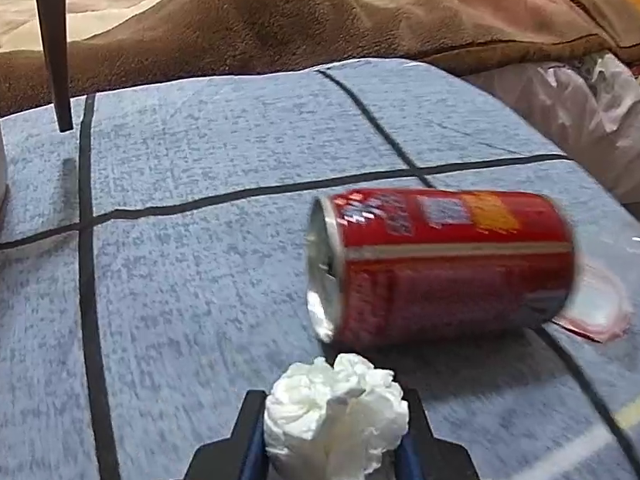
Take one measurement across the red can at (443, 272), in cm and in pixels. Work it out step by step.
Real span ≈ 4.7 cm
Opposite edges: (440, 189), (446, 338)
Span in the image = √((446 - 440)² + (338 - 189)²) = 149 px
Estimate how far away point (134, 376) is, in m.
0.140
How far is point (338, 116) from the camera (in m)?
0.267
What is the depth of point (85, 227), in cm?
18.2
